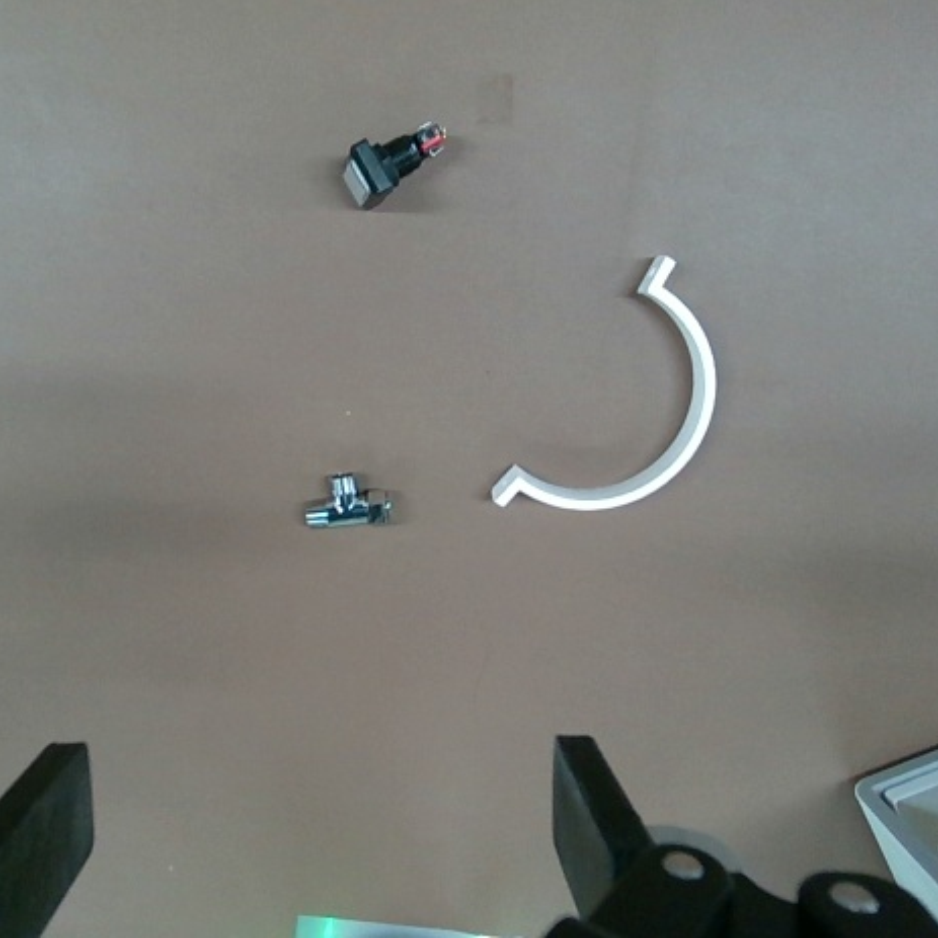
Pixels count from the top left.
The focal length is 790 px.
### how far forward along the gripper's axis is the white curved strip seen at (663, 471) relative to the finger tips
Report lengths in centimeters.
36.9cm

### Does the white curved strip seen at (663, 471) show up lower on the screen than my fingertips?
no

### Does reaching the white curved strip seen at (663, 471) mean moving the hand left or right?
right

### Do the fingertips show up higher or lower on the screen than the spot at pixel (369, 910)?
higher

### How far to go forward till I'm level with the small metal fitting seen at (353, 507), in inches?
15.1in

